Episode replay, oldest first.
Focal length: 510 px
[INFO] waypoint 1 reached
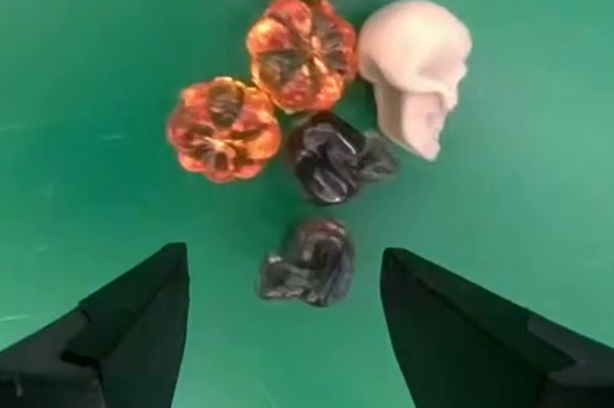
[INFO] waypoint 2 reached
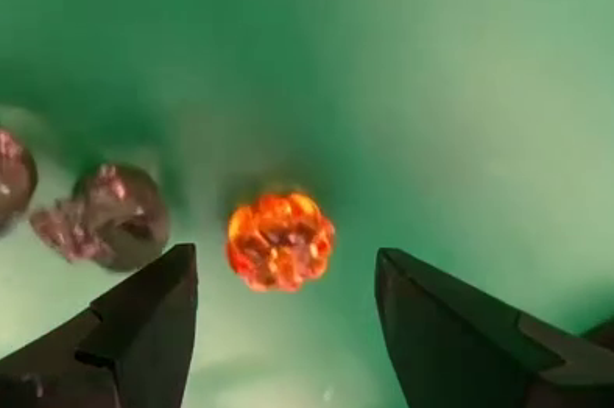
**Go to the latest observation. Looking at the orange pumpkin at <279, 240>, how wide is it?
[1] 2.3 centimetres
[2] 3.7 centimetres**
1

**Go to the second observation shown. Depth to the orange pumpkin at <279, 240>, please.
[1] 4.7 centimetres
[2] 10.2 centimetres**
2

